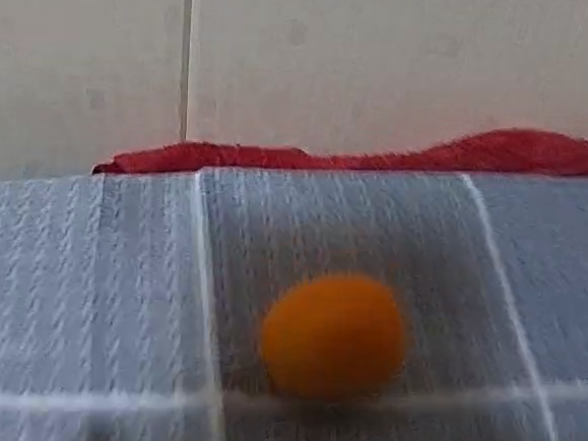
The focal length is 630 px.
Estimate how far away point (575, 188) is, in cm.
24.2
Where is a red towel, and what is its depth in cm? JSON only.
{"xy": [509, 147], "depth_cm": 25.5}
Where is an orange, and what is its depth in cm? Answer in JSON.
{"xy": [334, 336], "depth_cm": 15.7}
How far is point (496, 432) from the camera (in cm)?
17.9
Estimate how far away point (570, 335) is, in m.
0.202
